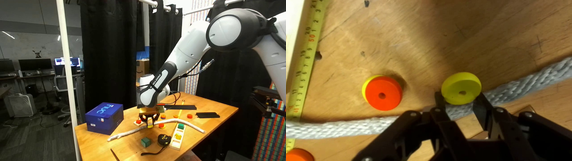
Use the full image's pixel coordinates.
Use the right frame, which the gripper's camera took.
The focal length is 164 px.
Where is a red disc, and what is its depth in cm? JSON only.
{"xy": [384, 89], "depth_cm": 15.9}
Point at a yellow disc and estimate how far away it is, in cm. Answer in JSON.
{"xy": [461, 88], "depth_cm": 15.1}
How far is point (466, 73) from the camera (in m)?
0.149
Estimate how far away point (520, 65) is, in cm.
16.1
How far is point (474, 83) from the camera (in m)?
0.149
